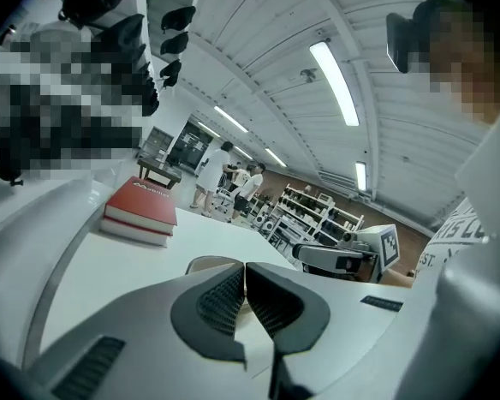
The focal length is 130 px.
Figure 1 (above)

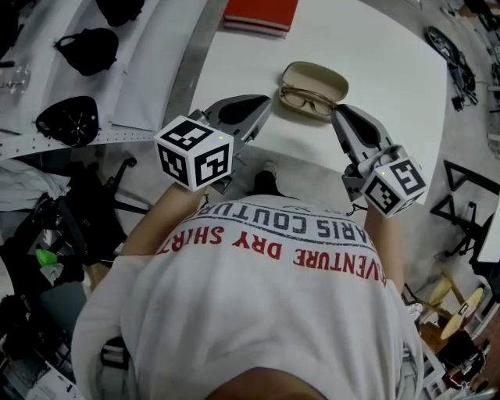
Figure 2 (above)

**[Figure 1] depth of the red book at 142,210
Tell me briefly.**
I'd say 0.8 ft.

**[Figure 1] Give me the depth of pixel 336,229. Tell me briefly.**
Close to 11.7 ft.

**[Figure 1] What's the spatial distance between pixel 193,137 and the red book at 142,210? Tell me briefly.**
Straight line: 16.5 ft.

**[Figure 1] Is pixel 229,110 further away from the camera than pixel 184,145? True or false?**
false

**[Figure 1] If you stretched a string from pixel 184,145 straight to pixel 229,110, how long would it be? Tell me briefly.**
Roughly 6.8 ft in a straight line.

